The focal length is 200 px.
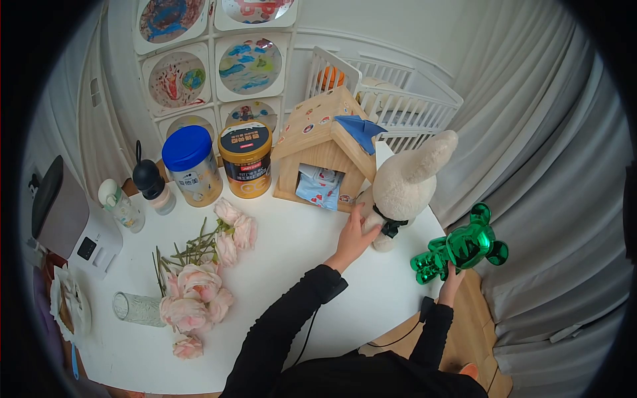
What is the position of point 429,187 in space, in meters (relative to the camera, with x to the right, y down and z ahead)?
(0.193, -0.049, 0.364)

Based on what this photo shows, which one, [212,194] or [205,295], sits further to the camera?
[212,194]

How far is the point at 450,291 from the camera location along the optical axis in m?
0.413

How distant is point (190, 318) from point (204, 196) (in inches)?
12.01

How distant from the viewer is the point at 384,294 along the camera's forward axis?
0.475m

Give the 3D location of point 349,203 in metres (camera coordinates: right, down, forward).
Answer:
(0.049, -0.024, 0.552)

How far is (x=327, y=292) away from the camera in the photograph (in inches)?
15.18

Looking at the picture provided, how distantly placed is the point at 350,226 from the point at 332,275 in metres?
0.116

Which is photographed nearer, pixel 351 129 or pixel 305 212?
pixel 351 129

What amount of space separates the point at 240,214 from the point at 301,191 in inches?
6.27

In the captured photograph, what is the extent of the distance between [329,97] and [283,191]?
0.271 meters

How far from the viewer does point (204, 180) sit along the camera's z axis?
416 millimetres

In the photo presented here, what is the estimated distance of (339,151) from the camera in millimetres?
398

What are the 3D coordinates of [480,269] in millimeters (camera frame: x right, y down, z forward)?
(1487, 569, 1566)

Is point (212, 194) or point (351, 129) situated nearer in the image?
point (351, 129)

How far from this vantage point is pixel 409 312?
46.0 cm

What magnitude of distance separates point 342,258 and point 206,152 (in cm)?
37.3

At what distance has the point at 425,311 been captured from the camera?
1.460 feet

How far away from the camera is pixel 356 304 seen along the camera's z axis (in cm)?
44.5

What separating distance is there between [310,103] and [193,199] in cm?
40.0

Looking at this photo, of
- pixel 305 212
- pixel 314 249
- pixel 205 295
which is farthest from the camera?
pixel 305 212

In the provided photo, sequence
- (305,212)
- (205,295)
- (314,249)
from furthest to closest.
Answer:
(305,212), (314,249), (205,295)

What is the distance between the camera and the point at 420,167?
0.296 metres
